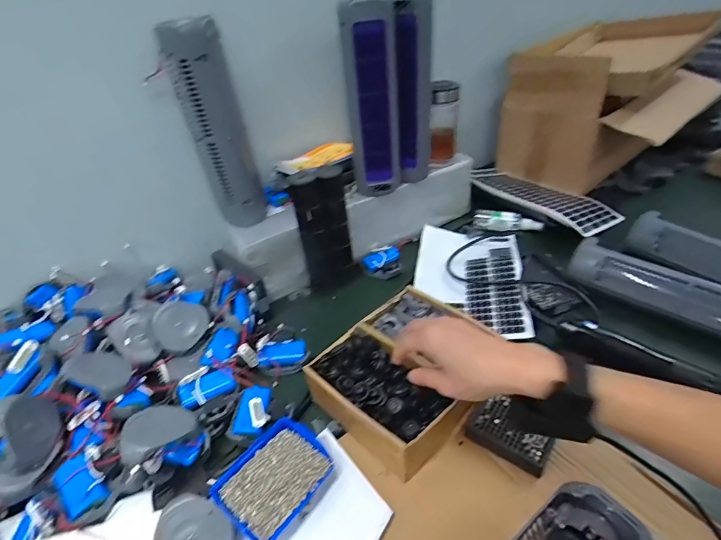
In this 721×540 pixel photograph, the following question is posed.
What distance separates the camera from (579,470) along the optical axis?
0.432 m

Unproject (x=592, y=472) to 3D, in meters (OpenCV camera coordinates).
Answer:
(0.252, 0.221, 0.429)

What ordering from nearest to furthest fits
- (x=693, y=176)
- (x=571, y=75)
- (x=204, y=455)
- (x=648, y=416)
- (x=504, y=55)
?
(x=648, y=416)
(x=204, y=455)
(x=571, y=75)
(x=504, y=55)
(x=693, y=176)

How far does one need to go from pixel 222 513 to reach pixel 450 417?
268mm

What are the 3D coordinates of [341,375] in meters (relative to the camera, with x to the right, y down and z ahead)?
(-0.023, 0.127, 0.475)

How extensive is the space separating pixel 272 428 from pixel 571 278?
20.36 inches

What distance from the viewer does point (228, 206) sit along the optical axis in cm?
65.9

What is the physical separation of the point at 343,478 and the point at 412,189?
0.542m

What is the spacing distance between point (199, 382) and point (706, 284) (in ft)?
2.309

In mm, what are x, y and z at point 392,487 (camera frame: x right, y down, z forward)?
(35, 239, 433)

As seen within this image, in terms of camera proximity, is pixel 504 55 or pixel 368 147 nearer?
pixel 368 147

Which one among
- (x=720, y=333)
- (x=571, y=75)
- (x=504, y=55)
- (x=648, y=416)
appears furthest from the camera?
(x=504, y=55)

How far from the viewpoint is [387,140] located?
2.194 feet

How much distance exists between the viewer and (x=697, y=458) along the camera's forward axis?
28.7cm

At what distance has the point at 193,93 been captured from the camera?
0.562 meters

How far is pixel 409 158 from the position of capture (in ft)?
2.328

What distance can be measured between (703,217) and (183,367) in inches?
49.61

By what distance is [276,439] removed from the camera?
0.448 metres

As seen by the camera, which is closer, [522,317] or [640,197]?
[522,317]

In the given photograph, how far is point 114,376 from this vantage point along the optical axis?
509 mm

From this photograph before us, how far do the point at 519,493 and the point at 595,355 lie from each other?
21.9cm

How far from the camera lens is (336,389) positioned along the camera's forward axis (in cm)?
45.8

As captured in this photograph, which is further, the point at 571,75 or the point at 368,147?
the point at 571,75
